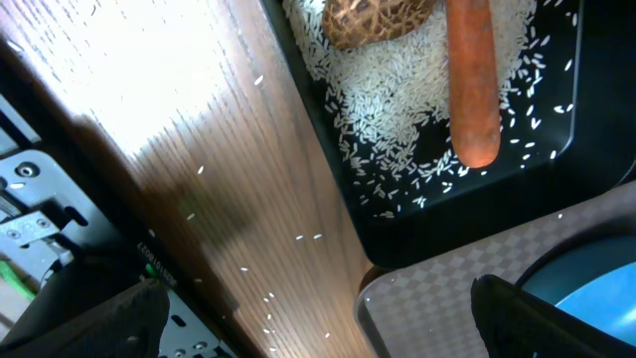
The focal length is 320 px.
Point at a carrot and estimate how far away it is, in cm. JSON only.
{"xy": [475, 135], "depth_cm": 19.3}
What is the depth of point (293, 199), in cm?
23.7
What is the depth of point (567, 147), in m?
0.240
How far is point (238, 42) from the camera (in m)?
0.179
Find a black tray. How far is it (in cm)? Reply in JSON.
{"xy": [504, 198], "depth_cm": 24.1}
